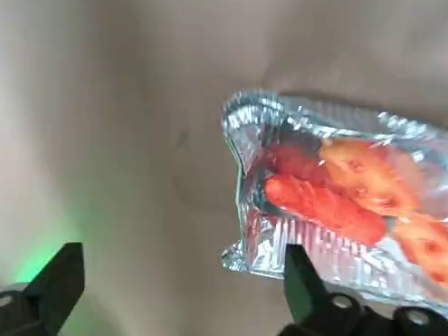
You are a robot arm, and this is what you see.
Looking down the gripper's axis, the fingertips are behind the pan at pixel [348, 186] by 4 inches.
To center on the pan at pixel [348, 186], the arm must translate right.
